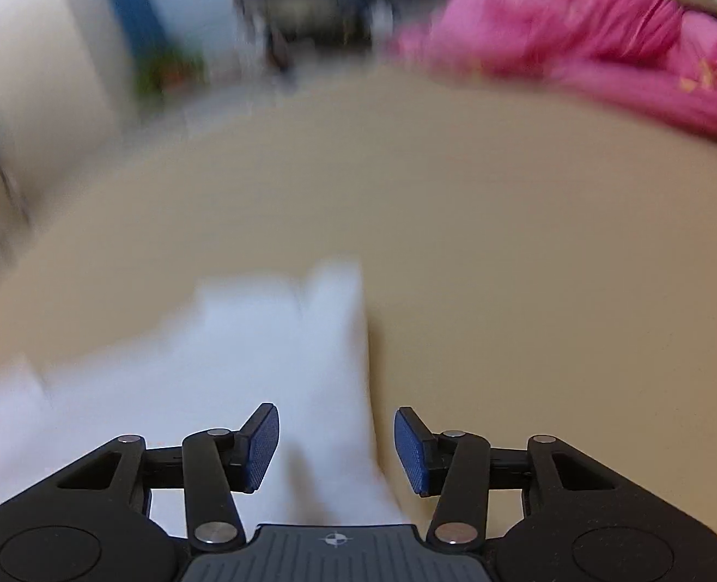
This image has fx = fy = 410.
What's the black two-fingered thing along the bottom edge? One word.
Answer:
Gripper
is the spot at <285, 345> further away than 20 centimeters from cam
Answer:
Yes
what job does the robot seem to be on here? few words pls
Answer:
Possibly handling a cloth
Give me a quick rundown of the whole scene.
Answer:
A black two-fingered gripper is open at the bottom of the frame, over a plain tan surface. A blurry white item, probably fabric, lies just beyond it on the left, and a bright pink bundle of what looks like cloth sits at the top right. The background at the top left is out of focus, with a pale area, a patch of blue and some green and red.
